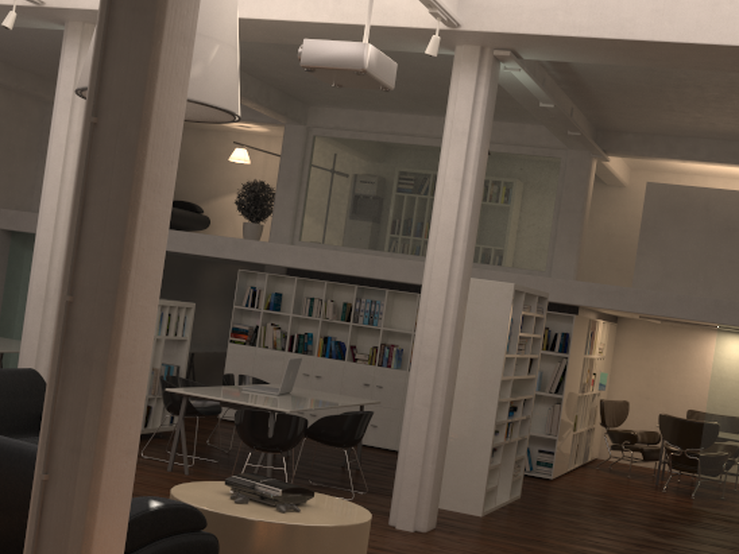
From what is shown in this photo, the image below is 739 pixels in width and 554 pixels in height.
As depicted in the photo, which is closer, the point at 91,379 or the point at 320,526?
the point at 91,379

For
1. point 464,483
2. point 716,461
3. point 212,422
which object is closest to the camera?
point 464,483

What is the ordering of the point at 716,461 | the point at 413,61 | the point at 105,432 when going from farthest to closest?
the point at 716,461, the point at 413,61, the point at 105,432

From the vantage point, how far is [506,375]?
14.2m

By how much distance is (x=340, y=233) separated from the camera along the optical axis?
19.7m

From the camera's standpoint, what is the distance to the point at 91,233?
630cm

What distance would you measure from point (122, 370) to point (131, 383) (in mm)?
136

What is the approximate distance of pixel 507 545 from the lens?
12.1 meters

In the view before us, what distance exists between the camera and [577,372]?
18.5 metres

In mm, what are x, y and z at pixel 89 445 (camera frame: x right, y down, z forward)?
(-1460, 880, 6220)

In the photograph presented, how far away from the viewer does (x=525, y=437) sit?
1539cm

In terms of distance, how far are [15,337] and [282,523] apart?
13.4m

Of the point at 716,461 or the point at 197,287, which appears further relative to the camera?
the point at 197,287

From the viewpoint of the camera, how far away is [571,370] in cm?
1788

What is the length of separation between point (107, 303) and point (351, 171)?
13633 millimetres

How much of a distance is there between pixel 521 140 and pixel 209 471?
7.56m

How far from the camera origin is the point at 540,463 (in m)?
18.0

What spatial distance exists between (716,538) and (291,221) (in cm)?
872

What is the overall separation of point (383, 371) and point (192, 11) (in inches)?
492

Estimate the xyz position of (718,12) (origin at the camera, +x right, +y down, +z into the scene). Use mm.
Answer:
(3125, -2367, 10787)

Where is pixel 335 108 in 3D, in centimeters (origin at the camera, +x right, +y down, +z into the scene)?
(-56, -276, 1969)

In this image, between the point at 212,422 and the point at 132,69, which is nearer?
the point at 132,69

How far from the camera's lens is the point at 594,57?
1202 centimetres
